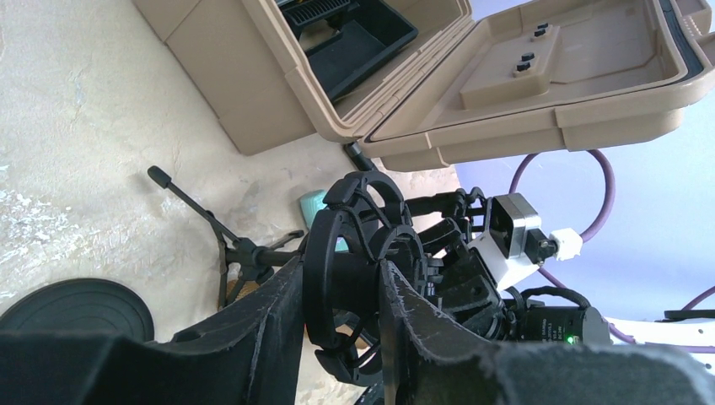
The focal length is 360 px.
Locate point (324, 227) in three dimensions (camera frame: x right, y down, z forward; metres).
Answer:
(-0.015, 0.008, 0.139)

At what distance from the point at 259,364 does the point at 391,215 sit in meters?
0.12

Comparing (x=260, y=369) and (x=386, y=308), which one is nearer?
(x=260, y=369)

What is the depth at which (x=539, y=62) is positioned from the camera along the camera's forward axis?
13.98 inches

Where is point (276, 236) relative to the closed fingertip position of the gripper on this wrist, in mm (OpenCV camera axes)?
(-101, 15, 309)

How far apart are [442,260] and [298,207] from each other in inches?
9.28

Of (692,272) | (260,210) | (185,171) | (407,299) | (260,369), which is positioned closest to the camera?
(260,369)

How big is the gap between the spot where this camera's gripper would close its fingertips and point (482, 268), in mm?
182

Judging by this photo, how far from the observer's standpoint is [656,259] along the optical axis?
0.72 m

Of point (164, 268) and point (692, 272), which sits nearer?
point (164, 268)

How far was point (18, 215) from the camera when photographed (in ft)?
0.92

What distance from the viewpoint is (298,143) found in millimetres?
507

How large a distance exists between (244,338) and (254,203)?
1.266 feet

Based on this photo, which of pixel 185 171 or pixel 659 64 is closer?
pixel 659 64

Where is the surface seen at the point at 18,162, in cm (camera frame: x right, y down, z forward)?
(-27.3, -3.4, 28.5)

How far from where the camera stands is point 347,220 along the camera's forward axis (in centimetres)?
14.8

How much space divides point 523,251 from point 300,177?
0.31 metres

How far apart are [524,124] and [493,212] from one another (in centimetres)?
9.4

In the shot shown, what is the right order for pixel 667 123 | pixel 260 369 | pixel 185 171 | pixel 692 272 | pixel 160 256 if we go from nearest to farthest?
1. pixel 260 369
2. pixel 667 123
3. pixel 160 256
4. pixel 185 171
5. pixel 692 272

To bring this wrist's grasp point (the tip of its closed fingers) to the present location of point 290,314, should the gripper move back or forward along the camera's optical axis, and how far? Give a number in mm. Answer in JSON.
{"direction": "back", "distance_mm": 36}

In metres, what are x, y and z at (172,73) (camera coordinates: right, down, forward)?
(-0.206, -0.142, 0.387)

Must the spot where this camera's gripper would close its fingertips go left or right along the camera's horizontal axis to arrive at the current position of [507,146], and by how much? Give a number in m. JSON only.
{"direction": "right", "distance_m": 0.111}

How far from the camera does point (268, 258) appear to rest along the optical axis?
333 mm

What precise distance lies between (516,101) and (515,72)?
0.03 m

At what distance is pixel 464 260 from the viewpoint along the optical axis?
0.31m

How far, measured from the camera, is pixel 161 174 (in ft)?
1.15

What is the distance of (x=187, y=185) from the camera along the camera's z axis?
0.38 m
